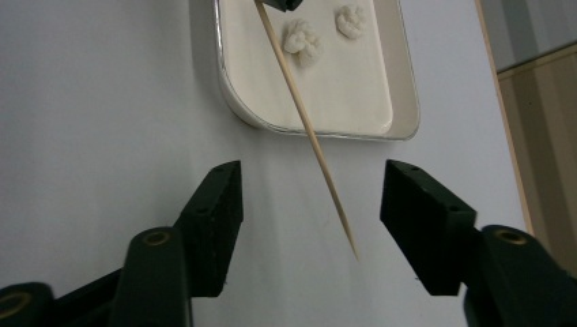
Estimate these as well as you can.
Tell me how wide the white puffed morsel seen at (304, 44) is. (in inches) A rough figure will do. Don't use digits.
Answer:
one inch
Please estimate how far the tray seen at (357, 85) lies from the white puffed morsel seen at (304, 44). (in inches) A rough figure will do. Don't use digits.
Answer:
two inches
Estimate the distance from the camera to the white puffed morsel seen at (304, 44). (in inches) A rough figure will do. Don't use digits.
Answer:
six inches
